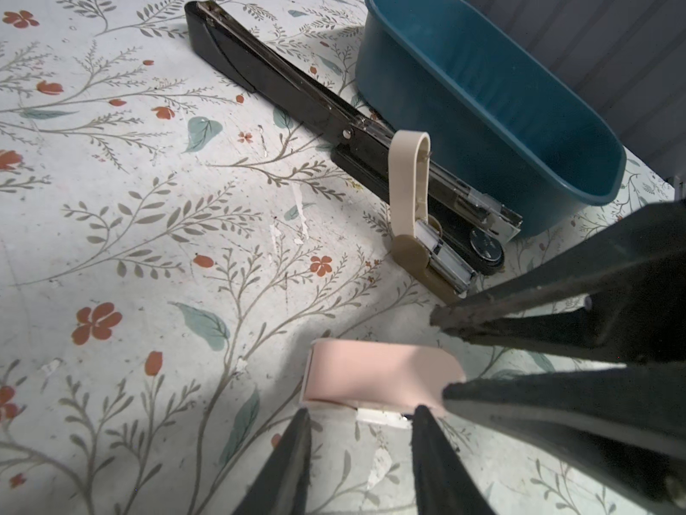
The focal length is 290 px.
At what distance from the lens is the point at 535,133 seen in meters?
0.301

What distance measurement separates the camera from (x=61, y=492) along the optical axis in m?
0.105

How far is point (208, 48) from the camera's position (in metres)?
0.219

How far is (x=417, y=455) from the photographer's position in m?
0.086

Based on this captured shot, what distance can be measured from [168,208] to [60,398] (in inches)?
3.53

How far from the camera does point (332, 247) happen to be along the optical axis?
0.603ft

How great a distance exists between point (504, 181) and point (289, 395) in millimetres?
195

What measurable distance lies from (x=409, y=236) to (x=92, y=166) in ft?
0.583

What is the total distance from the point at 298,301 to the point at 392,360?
6.6 cm

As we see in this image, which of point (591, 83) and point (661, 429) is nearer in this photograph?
point (661, 429)

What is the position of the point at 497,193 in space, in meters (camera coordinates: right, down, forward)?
(0.120, -0.046, 0.215)

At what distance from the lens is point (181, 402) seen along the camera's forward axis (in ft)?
0.413

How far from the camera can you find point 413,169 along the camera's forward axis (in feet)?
0.482

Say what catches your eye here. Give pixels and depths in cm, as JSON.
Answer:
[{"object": "beige cover", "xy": [408, 178], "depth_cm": 15.2}]

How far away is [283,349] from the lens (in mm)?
147

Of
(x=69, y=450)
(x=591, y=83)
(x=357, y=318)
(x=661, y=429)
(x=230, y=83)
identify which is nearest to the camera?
(x=661, y=429)

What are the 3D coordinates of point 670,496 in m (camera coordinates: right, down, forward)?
(0.094, 0.064, 0.077)

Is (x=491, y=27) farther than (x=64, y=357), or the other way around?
(x=491, y=27)
